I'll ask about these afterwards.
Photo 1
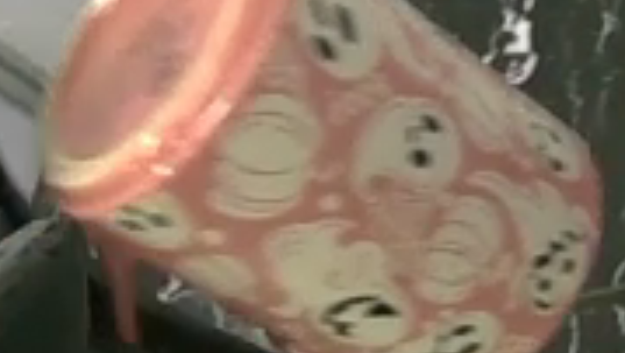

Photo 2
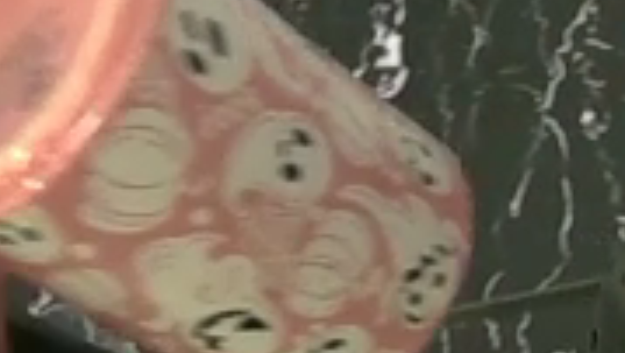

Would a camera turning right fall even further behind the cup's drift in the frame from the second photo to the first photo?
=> no
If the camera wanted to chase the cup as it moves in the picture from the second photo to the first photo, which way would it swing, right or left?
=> right
